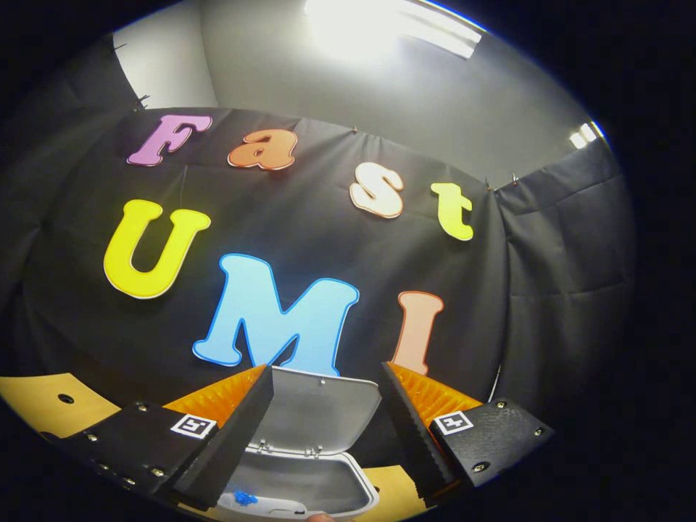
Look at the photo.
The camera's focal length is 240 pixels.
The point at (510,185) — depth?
Roughly 817 mm from the viewpoint.
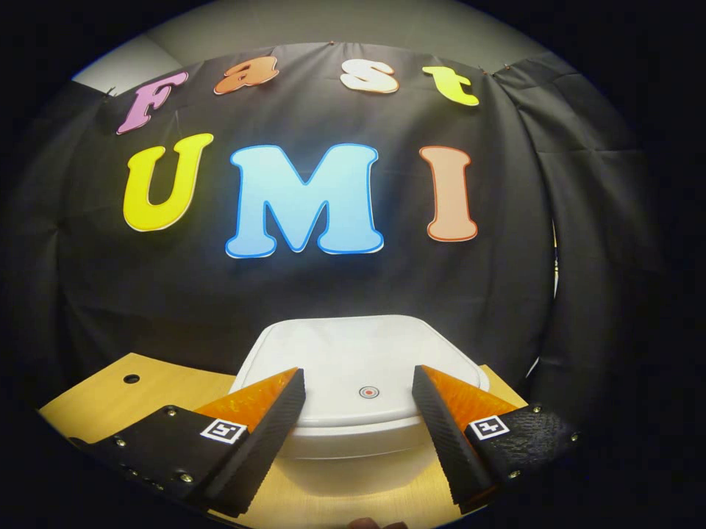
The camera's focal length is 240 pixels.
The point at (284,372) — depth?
Roughly 136 mm from the viewpoint.
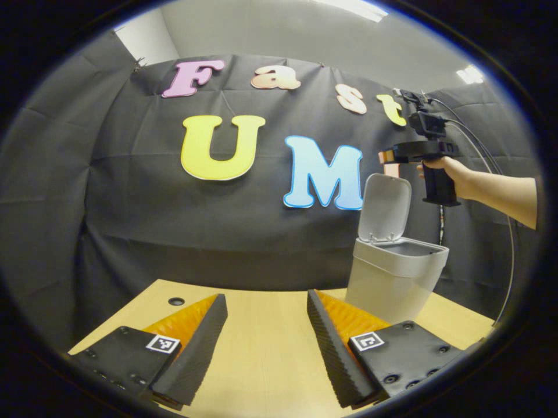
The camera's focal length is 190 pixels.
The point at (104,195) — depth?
Roughly 559 mm from the viewpoint.
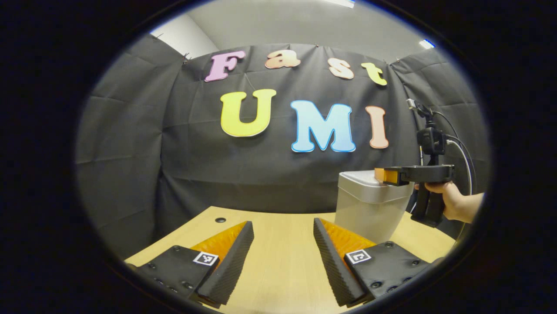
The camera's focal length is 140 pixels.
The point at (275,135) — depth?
Roughly 769 mm from the viewpoint.
